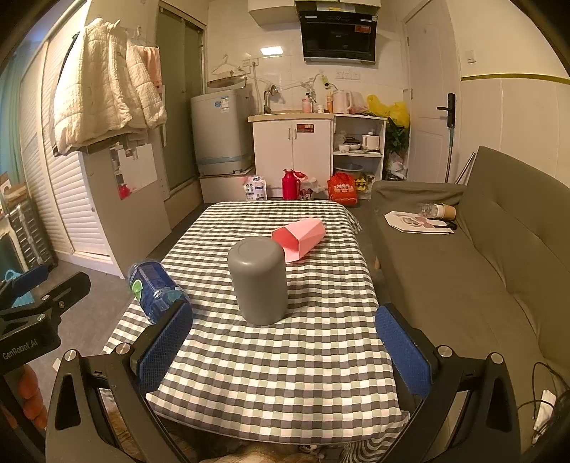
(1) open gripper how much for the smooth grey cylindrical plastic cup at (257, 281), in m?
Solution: approx. 0.066 m
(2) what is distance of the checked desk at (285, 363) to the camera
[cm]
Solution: approx. 22.5 cm
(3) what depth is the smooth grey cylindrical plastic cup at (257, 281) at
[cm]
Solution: approx. 23.8 cm
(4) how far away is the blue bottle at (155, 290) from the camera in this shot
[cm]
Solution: approx. 24.0 cm
